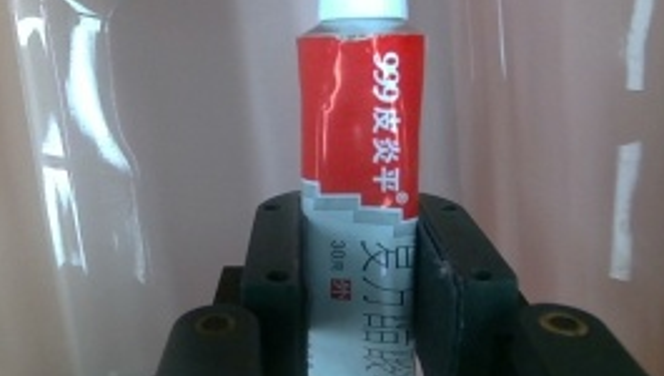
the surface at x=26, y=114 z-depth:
17.8 cm
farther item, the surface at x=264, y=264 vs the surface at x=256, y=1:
The surface at x=256, y=1
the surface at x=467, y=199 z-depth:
18.2 cm
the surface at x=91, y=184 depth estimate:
18.3 cm
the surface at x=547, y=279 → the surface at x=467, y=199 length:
3.9 cm
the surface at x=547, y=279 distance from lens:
18.4 cm
